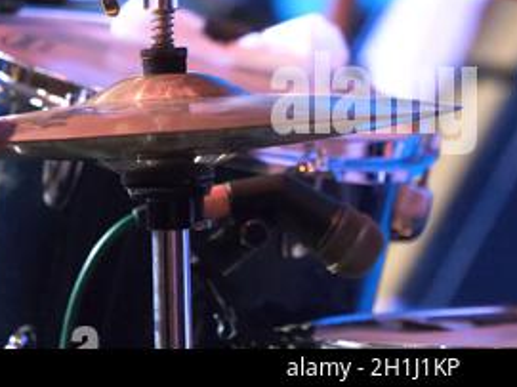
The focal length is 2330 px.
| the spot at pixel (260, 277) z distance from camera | 1.96 m |
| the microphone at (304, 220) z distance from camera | 1.82 m |
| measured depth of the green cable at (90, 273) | 1.84 m |
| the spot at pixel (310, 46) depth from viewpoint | 2.23 m |
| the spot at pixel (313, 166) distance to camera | 1.97 m |
